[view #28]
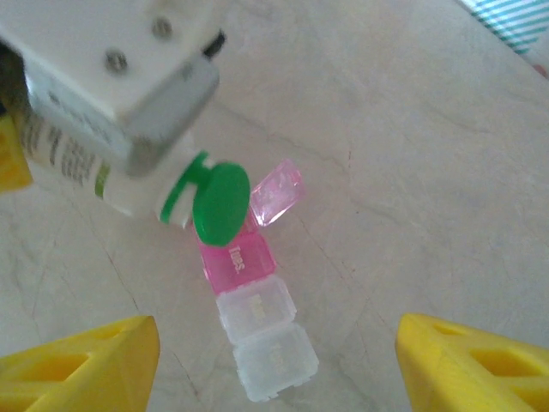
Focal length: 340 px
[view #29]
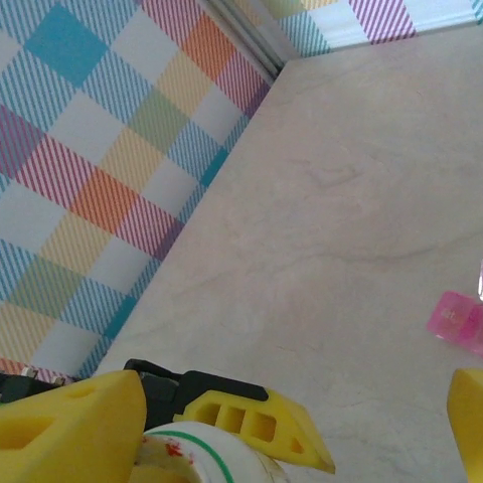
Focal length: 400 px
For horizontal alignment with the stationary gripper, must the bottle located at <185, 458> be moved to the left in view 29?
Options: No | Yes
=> No
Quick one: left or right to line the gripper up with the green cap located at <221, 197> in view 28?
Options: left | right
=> left
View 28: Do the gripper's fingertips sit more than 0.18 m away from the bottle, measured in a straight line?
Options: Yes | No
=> No
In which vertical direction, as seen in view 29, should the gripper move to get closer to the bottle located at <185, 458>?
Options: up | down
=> down
